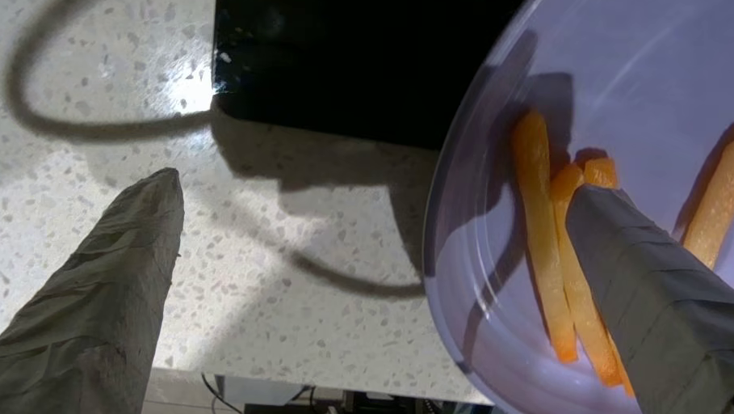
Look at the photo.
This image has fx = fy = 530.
Relative to the camera, pixel (371, 370) sits at a depth of 19.3 cm.
In camera coordinates, the plate located at (662, 69) has a depth of 14.4 cm.
Along the camera's viewing axis, the fries located at (542, 231) is 15.6 cm out.
Looking through the camera, pixel (632, 66) is about 14.4 cm away.
As for pixel (55, 147) and pixel (561, 386), the farther away is pixel (561, 386).
Of pixel (4, 256) and pixel (627, 272), the one sitting further away is pixel (4, 256).
In camera coordinates, pixel (349, 369) has a depth of 19.3 cm.
